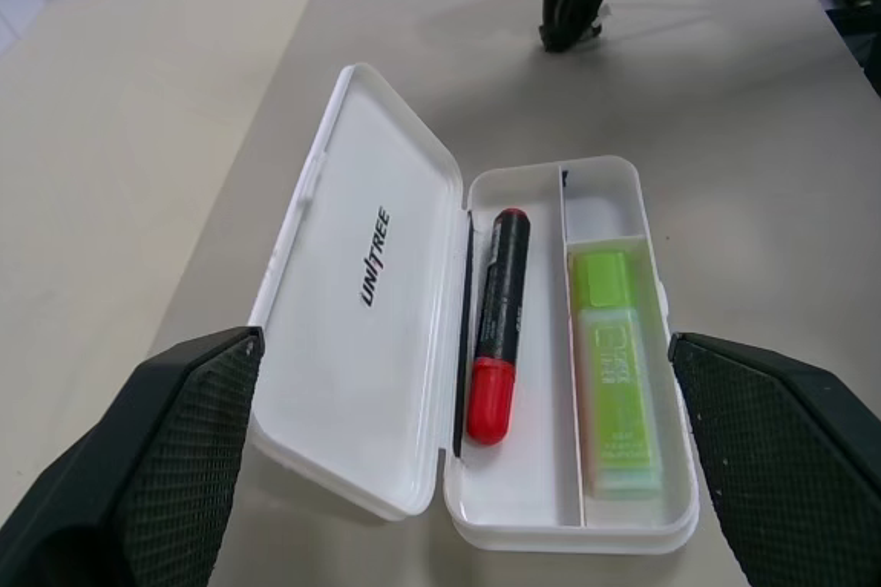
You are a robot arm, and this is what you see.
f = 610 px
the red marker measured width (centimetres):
1.6
